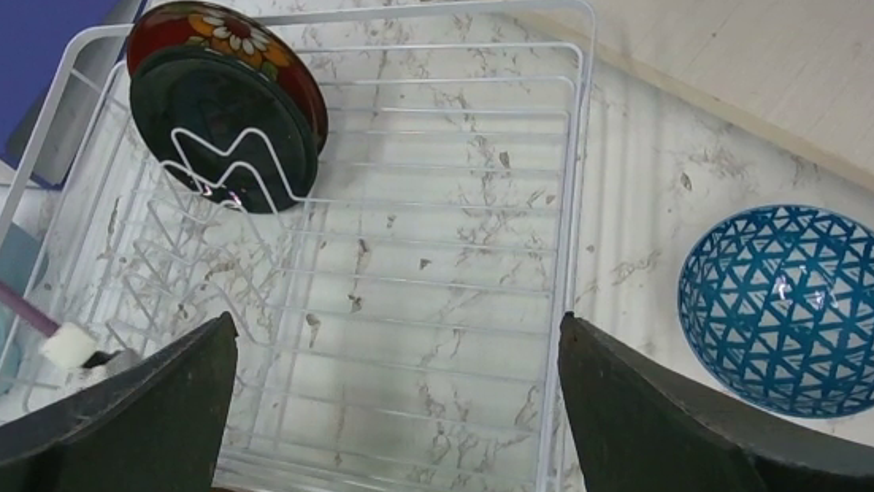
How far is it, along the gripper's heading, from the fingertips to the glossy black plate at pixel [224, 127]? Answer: 27.1 centimetres
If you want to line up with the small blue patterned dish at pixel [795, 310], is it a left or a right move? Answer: right
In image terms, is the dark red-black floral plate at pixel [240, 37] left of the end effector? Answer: yes
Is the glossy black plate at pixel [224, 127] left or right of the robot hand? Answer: left
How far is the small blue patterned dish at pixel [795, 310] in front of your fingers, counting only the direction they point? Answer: 12.7 centimetres
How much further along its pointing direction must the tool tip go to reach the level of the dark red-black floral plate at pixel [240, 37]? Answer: 28.7 centimetres
